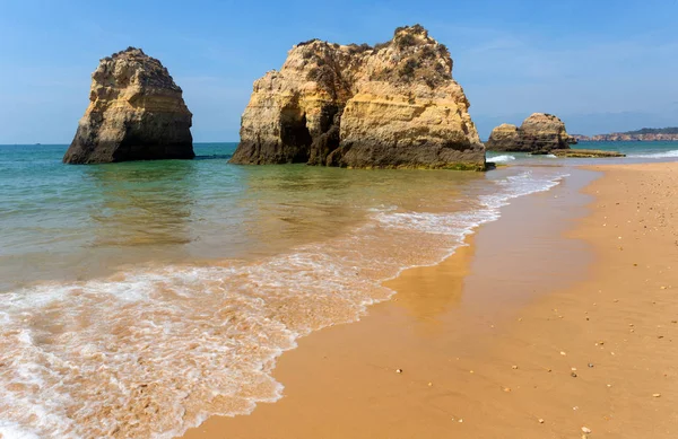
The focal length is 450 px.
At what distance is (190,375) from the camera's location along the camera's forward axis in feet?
11.3

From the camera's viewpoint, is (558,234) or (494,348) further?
(558,234)

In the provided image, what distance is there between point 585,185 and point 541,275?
46.4 feet

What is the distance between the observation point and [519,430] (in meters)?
2.77

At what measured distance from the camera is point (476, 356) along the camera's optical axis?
12.3 ft

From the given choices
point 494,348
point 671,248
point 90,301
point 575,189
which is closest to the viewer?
point 494,348

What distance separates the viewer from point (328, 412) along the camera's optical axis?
9.80 ft

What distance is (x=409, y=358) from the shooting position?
3721 mm

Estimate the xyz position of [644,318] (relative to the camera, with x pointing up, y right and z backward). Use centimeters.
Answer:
(-98, 302, -445)

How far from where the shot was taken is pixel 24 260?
6797 millimetres

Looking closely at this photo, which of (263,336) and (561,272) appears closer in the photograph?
(263,336)

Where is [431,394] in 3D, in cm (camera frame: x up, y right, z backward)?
(-124, 65, -318)

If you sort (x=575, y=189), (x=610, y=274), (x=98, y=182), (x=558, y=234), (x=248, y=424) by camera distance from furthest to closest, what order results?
1. (x=98, y=182)
2. (x=575, y=189)
3. (x=558, y=234)
4. (x=610, y=274)
5. (x=248, y=424)

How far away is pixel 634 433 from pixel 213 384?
278 centimetres

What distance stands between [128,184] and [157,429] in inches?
724

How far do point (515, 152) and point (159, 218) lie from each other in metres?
53.4

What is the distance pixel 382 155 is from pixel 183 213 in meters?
18.1

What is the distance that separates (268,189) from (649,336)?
46.7 feet

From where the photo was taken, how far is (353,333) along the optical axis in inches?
167

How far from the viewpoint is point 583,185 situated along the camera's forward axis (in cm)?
1800

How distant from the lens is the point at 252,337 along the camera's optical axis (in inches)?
162

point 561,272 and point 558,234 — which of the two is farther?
point 558,234

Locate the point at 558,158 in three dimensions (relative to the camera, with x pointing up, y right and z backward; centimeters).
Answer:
(573, 2064, -4219)
